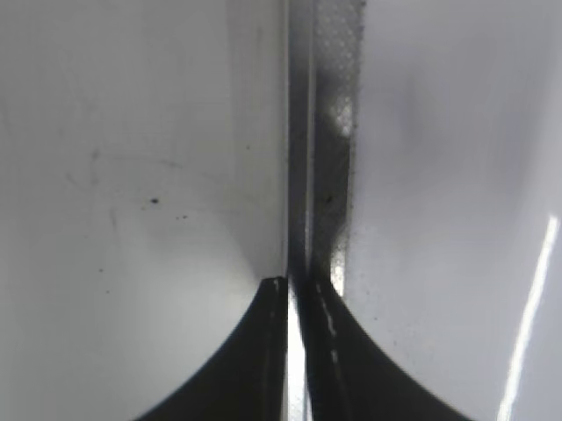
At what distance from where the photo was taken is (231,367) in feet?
0.25

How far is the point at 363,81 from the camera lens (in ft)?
0.35

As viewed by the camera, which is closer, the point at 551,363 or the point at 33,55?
the point at 33,55

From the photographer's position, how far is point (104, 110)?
107mm

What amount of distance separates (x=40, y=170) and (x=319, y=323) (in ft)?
0.27

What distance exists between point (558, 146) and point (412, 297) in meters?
0.06

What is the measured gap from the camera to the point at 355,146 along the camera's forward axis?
0.11m

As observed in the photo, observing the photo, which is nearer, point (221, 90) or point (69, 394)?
point (221, 90)

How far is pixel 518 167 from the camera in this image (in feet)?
0.38

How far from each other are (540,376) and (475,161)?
3.24 inches

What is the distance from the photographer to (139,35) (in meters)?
0.10

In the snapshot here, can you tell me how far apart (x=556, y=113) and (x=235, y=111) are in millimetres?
81

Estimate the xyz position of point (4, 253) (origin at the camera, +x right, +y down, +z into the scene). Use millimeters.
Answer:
(-77, 16, 121)

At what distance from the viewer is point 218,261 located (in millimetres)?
125

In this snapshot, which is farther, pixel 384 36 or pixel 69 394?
pixel 69 394

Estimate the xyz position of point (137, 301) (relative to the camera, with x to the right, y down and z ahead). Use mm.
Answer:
(-43, 31, 129)

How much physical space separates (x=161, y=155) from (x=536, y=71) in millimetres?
96

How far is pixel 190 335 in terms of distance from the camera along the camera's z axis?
0.13m

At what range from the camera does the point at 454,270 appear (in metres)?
0.13

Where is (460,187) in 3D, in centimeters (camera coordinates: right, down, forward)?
(4.9, -0.2, 11.7)

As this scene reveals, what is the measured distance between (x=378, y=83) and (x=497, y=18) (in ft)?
0.10
